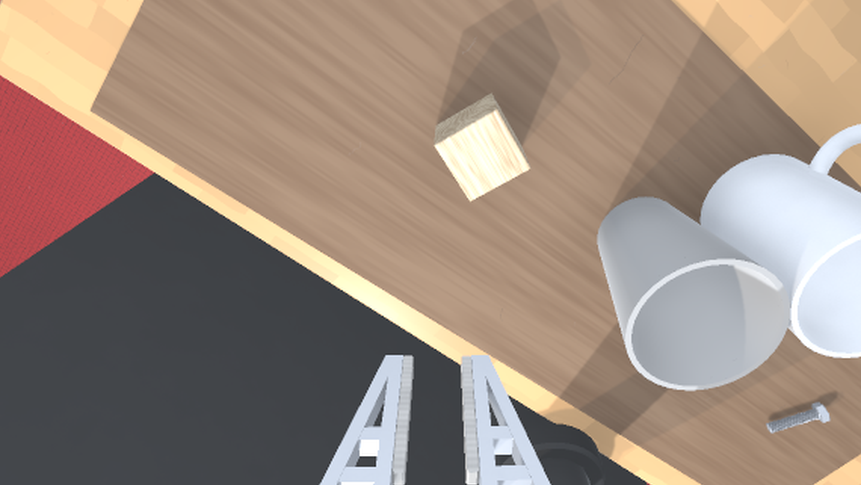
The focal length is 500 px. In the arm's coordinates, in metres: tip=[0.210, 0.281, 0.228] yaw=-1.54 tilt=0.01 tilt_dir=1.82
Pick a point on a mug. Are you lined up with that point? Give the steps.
Mug: at (825, 218)
Spot straight below the gripper: (444, 154)
Offset right in the picture ≈ 0.186 m
Offset up in the picture ≈ -0.016 m
Picture right, in the arm's axes = (cos(yaw), sin(yaw)) = (cos(-1.54), sin(-1.54)) = (0.031, -1.000)
Picture up, in the arm's axes = (-sin(yaw), cos(yaw)) = (1.000, 0.031)
Move = offset right × picture right + offset up × picture up = 0.186 × (0.031, -1.000) + (-0.016) × (1.000, 0.031) = (-0.010, -0.186) m
Target = tip + move = (0.210, 0.281) + (-0.010, -0.186) = (0.200, 0.095) m
Length of the move = √((-0.010)² + (-0.186)²) = 0.186 m
Lined up (within 0.02 m)? 0.186 ≥ 0.02, so no
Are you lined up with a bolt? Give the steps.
Bolt: at (799, 419)
Spot straight below the gripper: (444, 154)
Offset right in the picture ≈ 0.285 m
Offset up in the picture ≈ -0.226 m
Picture right, in the arm's axes = (cos(yaw), sin(yaw)) = (cos(-1.54), sin(-1.54)) = (0.031, -1.000)
Picture up, in the arm's axes = (-sin(yaw), cos(yaw)) = (1.000, 0.031)
Move = offset right × picture right + offset up × picture up = 0.285 × (0.031, -1.000) + (-0.226) × (1.000, 0.031) = (-0.217, -0.292) m
Target = tip + move = (0.210, 0.281) + (-0.217, -0.292) = (-0.007, -0.011) m
Length of the move = √((-0.217)² + (-0.292)²) = 0.364 m
Lined up (within 0.02 m)? 0.364 ≥ 0.02, so no
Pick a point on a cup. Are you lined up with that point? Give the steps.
Cup: at (694, 308)
Spot straight below the gripper: (444, 154)
Offset right in the picture ≈ 0.151 m
Offset up in the picture ≈ -0.091 m
Picture right, in the arm's axes = (cos(yaw), sin(yaw)) = (cos(-1.54), sin(-1.54)) = (0.031, -1.000)
Picture up, in the arm's axes = (-sin(yaw), cos(yaw)) = (1.000, 0.031)
Move = offset right × picture right + offset up × picture up = 0.151 × (0.031, -1.000) + (-0.091) × (1.000, 0.031) = (-0.086, -0.154) m
Target = tip + move = (0.210, 0.281) + (-0.086, -0.154) = (0.124, 0.127) m
Length of the move = √((-0.086)² + (-0.154)²) = 0.176 m
Lined up (within 0.02 m)? 0.176 ≥ 0.02, so no
